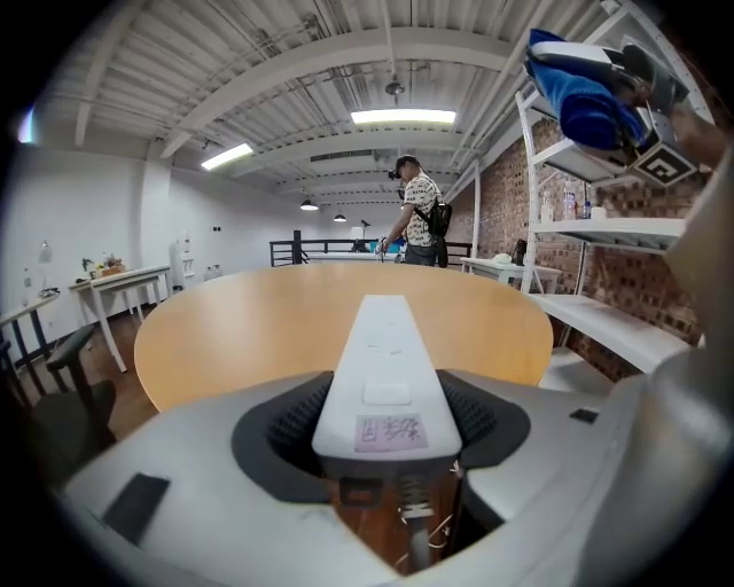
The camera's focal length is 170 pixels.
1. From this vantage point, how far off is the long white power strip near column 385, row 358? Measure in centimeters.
10.0
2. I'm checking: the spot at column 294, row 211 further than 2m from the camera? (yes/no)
yes
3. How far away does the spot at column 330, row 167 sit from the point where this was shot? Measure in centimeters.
311.6
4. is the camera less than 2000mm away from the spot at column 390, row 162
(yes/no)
no
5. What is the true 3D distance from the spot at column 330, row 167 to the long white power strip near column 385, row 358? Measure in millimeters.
4093
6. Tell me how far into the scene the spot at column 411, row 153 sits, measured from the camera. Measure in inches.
105.4
